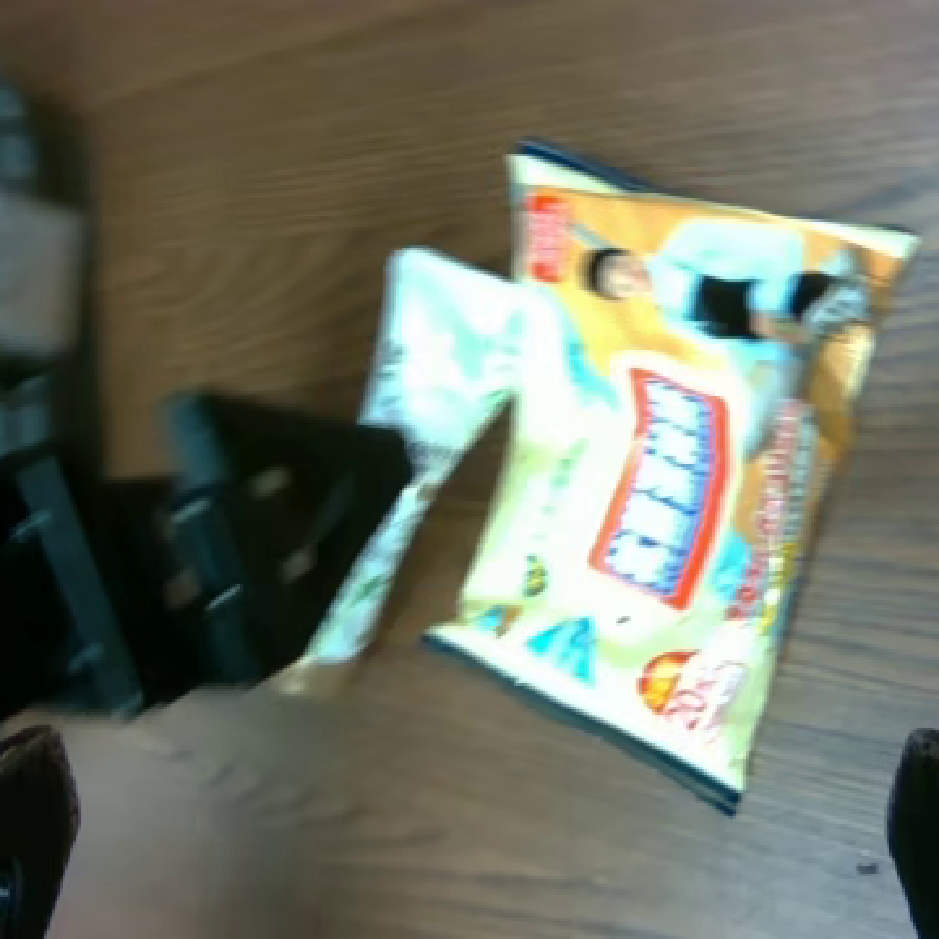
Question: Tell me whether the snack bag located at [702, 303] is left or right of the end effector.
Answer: That's right.

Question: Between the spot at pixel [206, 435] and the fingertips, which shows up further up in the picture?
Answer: The spot at pixel [206, 435] is further up in the picture.

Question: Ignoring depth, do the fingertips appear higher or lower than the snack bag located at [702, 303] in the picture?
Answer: The fingertips are lower in the picture.

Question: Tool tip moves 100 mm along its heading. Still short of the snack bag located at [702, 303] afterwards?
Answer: yes

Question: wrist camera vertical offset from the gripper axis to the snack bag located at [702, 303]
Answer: It's 8 mm up.

